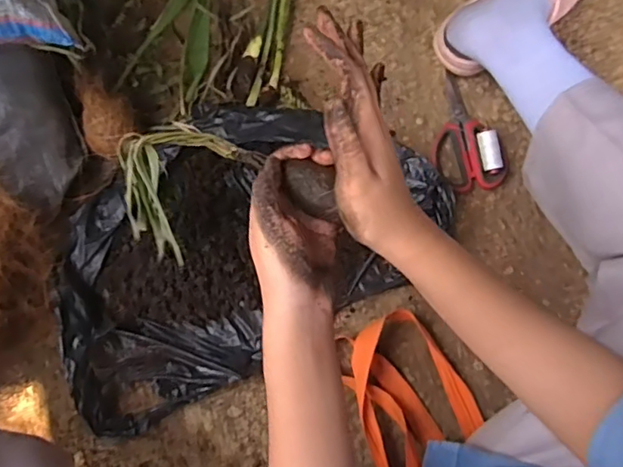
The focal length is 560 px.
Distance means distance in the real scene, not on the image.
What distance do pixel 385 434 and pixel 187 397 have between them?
0.24 metres

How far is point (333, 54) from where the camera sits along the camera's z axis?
1.192 ft

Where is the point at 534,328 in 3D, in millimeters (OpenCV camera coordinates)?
(156, 66, 389)

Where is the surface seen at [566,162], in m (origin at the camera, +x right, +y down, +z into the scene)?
(0.279, -0.077, 0.610)

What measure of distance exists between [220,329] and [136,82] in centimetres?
35.3

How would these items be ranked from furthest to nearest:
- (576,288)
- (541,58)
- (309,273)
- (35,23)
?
(576,288) → (541,58) → (35,23) → (309,273)

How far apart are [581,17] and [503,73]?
0.745ft

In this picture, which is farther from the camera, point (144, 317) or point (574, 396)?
point (144, 317)

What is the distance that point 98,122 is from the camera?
68.2cm

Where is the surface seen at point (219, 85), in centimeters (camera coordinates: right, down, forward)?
(-12.3, -19.7, 74.5)

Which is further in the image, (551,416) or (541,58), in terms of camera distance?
(541,58)

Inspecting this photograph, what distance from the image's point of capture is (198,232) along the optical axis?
69.2 cm

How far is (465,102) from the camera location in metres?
0.76

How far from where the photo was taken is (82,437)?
2.133 ft

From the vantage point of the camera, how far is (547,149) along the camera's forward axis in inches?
25.07

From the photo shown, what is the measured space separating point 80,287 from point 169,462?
230mm

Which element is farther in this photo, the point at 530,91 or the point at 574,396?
the point at 530,91

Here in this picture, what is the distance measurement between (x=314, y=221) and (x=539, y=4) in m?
0.46

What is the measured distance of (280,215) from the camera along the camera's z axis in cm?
37.7

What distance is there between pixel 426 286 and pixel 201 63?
1.697 feet

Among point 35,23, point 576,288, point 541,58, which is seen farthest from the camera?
point 576,288

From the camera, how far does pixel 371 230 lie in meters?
0.36

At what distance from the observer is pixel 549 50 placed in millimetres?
645
